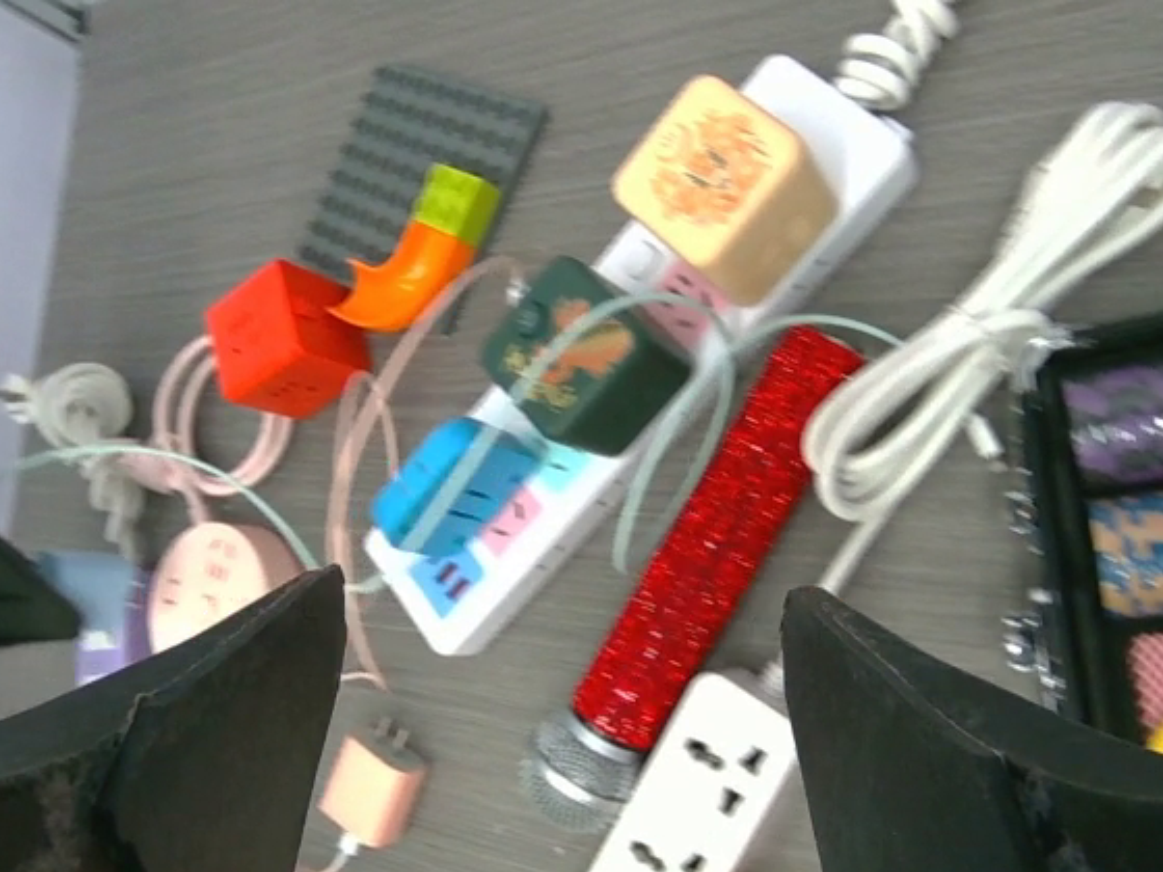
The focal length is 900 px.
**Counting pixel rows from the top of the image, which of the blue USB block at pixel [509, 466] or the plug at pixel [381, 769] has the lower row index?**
The blue USB block

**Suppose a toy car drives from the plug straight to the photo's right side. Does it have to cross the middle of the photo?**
Yes

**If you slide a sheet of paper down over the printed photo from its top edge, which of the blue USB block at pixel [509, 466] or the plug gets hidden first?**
The blue USB block

